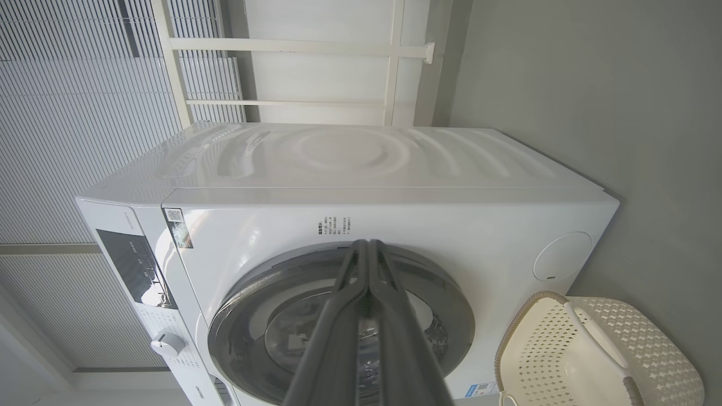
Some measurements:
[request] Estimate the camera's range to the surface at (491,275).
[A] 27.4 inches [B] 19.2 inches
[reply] B
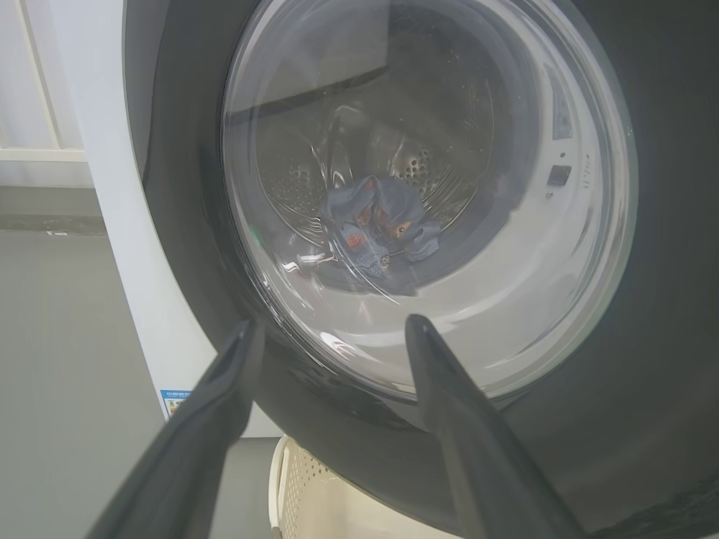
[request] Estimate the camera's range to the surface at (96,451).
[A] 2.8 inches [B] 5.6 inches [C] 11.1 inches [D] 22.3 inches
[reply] D
